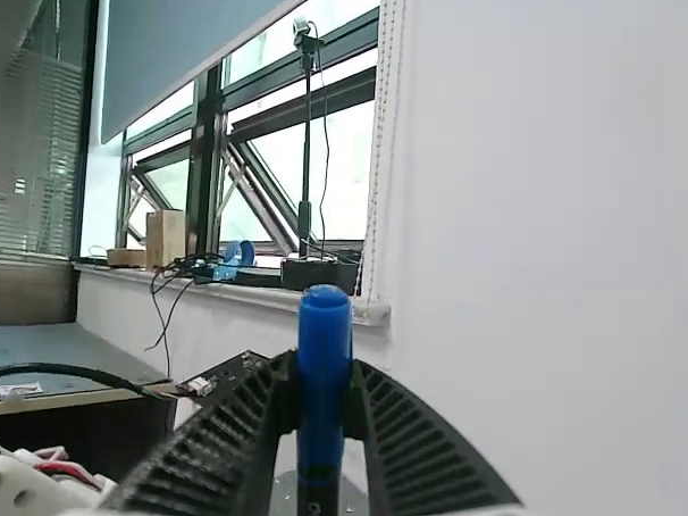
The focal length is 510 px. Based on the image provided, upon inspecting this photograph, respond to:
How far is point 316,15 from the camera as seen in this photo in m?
1.29

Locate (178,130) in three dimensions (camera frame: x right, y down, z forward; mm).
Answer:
(-626, -485, 1971)

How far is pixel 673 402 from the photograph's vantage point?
0.44 meters

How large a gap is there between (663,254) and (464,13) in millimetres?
398

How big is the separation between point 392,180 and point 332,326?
653mm

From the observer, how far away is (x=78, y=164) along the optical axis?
2460 mm

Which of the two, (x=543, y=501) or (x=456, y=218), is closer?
(x=543, y=501)

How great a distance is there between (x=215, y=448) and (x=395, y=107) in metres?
0.72

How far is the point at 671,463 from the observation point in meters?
0.44

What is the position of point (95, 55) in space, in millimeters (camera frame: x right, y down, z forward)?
(-1136, -929, 2392)

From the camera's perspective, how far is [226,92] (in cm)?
166.3

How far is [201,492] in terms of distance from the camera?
0.270 feet

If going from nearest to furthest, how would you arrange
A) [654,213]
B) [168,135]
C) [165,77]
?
[654,213], [165,77], [168,135]

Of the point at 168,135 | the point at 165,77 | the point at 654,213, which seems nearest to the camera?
the point at 654,213

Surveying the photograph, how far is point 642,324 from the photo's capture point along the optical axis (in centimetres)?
46.8

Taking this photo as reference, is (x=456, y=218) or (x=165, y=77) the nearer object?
(x=456, y=218)

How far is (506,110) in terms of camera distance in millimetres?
603

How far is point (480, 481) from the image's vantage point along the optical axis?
0.09 meters

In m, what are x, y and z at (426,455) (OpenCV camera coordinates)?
(0.015, 0.036, 0.092)

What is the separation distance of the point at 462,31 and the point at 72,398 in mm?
1204

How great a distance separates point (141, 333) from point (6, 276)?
42.78 inches

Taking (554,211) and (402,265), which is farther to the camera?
(402,265)

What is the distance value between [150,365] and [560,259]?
1378mm
